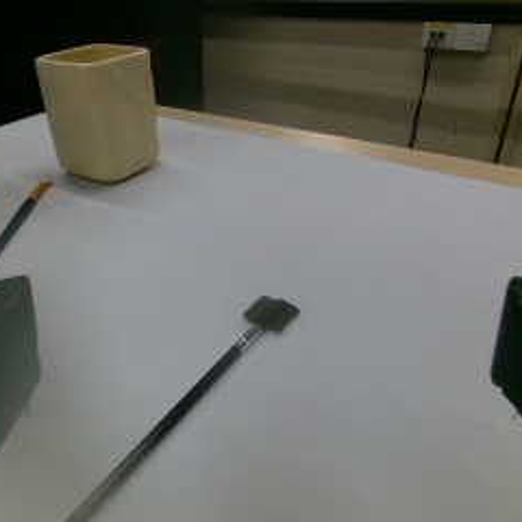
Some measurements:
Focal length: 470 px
How far from the camera would you say the gold ferrule at column 40, row 190 is? 436mm.
How far from the camera would you say the cream square cup at column 98, row 107 is? 406mm.
How wide must the gripper open to fit around the cream square cup at column 98, row 107? 101mm.
